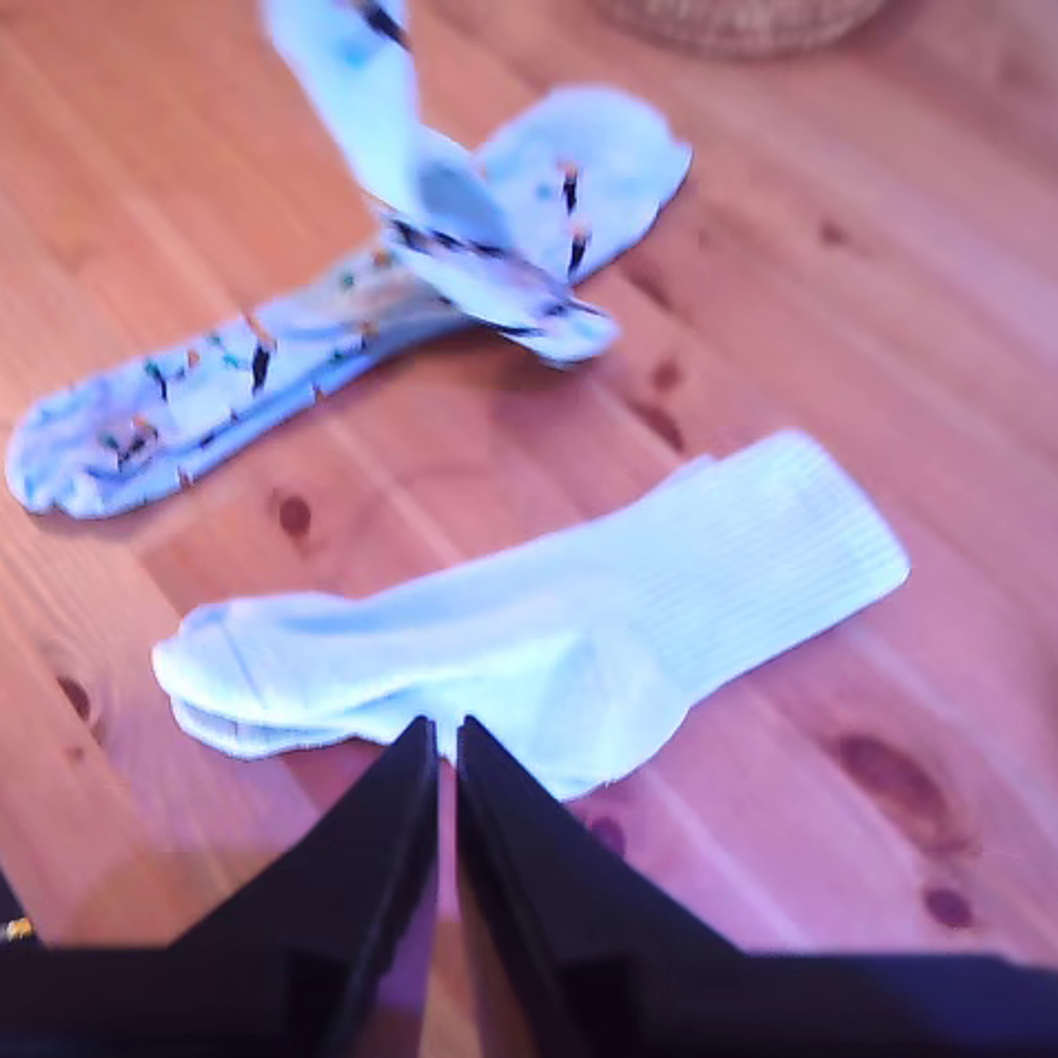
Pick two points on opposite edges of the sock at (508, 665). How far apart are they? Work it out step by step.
Real size: about 22.9 cm
Edges: (226, 751), (899, 547)
Size in pixels = sqrt((899 - 226)^2 + (751 - 547)^2) = 703 px
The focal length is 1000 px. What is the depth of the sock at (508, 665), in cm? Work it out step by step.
Depth = focal length * real size / size in pixels = 1000 * 22.9 / 703 = 32.6 cm
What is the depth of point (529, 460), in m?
0.381
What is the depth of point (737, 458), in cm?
35.4
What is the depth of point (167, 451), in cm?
37.3
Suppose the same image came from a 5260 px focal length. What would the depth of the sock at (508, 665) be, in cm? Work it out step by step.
Depth = focal length * real size / size in pixels = 5260 * 22.9 / 703 = 171.3 cm
